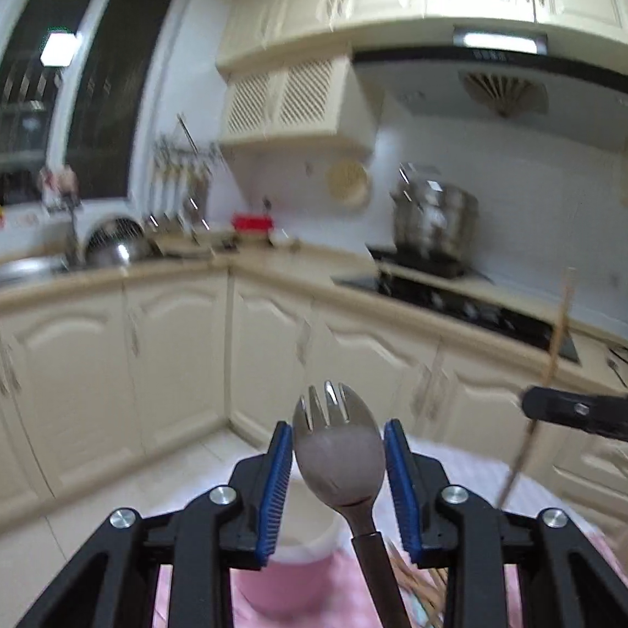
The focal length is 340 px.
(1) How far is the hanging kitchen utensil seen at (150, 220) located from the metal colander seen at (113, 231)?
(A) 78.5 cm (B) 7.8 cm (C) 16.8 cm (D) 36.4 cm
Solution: (D) 36.4 cm
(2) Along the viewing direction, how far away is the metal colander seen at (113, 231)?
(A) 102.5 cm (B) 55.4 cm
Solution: (A) 102.5 cm
